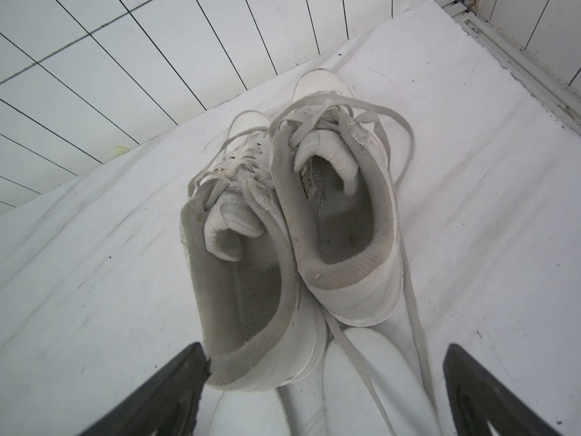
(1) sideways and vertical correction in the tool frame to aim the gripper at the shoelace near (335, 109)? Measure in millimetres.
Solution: Right: 6 mm and up: 74 mm.
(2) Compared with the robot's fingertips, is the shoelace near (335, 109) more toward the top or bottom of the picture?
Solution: Top.
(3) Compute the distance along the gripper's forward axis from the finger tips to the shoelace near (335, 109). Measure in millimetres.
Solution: 127 mm.
